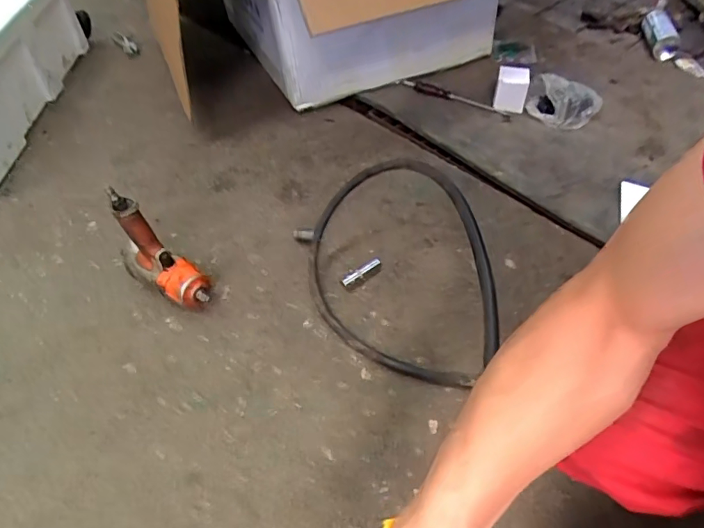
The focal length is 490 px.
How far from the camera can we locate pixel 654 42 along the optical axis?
1.247 m

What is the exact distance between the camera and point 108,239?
965mm

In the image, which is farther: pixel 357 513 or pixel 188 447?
pixel 188 447

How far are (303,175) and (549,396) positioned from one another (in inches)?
33.20

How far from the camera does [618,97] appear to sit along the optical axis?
3.783ft

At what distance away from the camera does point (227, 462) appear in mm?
672

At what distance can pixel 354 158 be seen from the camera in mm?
1076

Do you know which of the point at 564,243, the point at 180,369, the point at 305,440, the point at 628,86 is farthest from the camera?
the point at 628,86

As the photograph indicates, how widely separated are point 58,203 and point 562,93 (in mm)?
1107

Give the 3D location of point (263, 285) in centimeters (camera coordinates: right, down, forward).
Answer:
(-15.8, 3.9, 87.4)

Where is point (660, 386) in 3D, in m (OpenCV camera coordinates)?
(0.246, 0.098, 0.383)

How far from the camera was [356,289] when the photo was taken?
0.858m

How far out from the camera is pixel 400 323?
80.8 cm

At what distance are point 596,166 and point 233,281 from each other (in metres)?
0.759

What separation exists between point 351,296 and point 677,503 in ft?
1.792

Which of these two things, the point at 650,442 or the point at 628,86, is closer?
the point at 650,442

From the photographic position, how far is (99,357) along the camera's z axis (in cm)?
79.6

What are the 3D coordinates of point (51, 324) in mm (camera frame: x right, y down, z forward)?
(-519, 105, 851)

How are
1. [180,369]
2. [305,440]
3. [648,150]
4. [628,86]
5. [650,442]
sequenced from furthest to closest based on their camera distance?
[628,86]
[648,150]
[180,369]
[305,440]
[650,442]

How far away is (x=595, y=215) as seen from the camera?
2.964 feet

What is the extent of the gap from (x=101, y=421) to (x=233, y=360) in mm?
206

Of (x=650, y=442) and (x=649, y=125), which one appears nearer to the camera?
(x=650, y=442)

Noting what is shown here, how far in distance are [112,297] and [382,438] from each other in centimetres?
55.2
